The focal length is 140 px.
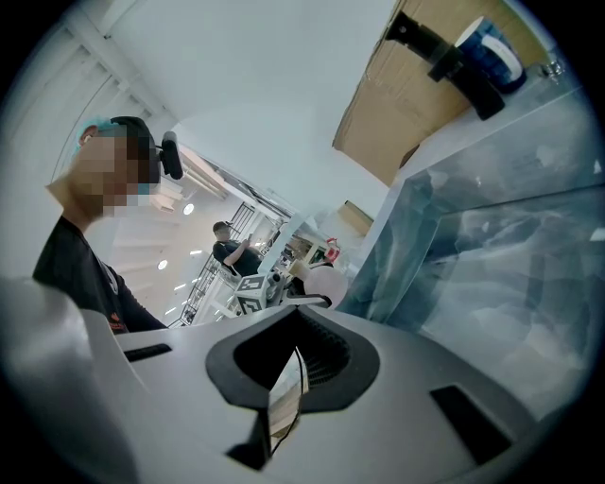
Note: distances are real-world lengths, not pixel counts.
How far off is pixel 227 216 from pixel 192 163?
2.96 metres

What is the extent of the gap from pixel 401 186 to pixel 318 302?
0.924ft

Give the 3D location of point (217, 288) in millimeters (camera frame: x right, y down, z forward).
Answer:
(-3910, 2388, 6057)

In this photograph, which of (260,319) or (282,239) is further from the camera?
(282,239)

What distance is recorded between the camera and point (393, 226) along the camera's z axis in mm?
245

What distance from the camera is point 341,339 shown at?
0.06 meters

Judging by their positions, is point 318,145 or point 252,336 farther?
point 318,145

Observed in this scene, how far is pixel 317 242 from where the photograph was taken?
1.28 metres

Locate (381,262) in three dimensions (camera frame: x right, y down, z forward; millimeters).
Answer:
(151, 44, 242)

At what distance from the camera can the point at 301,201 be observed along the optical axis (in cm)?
147.4

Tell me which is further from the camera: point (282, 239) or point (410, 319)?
point (282, 239)

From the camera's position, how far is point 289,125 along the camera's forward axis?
0.53 metres

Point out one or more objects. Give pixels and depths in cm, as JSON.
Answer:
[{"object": "bystander", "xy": [233, 249], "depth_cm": 161.1}]

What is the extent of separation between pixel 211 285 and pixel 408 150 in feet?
25.30

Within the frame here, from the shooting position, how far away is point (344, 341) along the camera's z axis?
61 mm

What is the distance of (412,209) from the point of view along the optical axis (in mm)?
247

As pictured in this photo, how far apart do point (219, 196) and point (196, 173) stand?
61.73 inches

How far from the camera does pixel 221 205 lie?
20.166 feet
